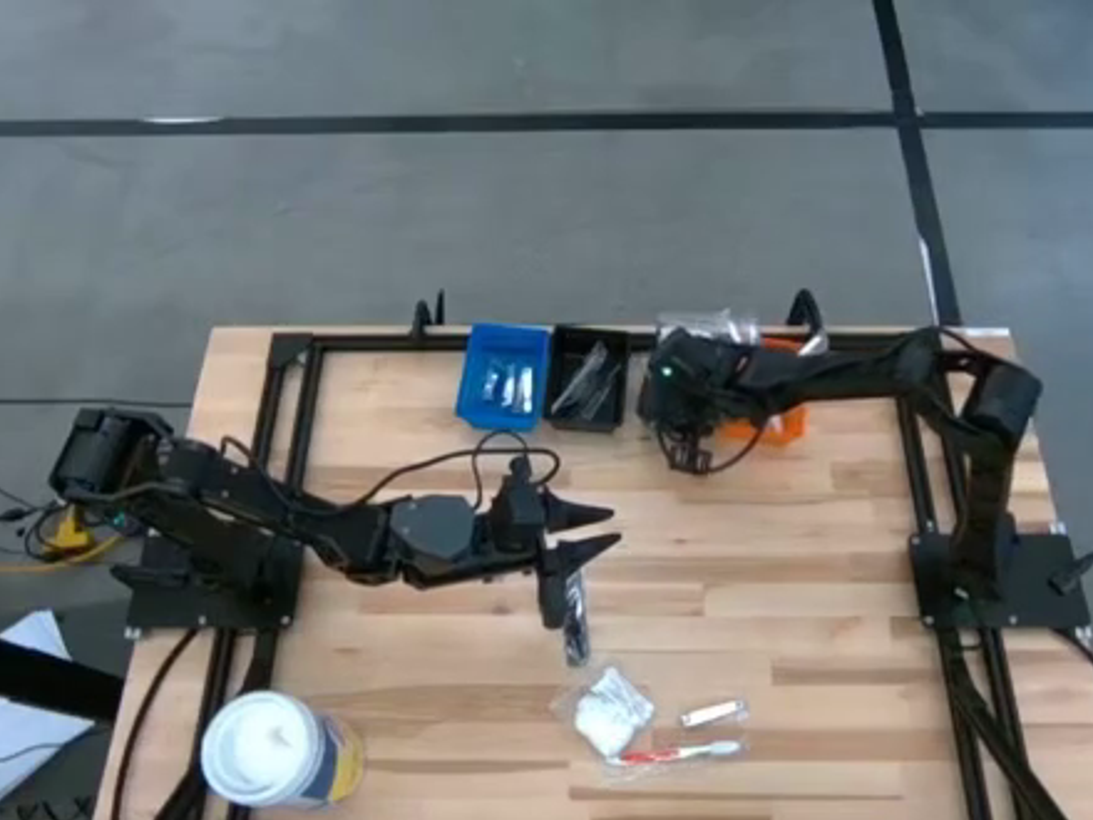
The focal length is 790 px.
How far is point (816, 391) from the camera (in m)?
0.827
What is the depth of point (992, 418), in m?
0.703
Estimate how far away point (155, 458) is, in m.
0.734
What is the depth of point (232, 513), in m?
0.707
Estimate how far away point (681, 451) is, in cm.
103.4
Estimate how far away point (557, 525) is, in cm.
84.3
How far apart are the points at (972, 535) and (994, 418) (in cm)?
23.2
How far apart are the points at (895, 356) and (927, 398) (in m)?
0.051
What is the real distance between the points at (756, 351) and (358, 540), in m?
0.473
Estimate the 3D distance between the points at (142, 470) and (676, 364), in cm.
56.0
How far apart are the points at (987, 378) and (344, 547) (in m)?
0.617
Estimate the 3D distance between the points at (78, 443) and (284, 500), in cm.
17.2
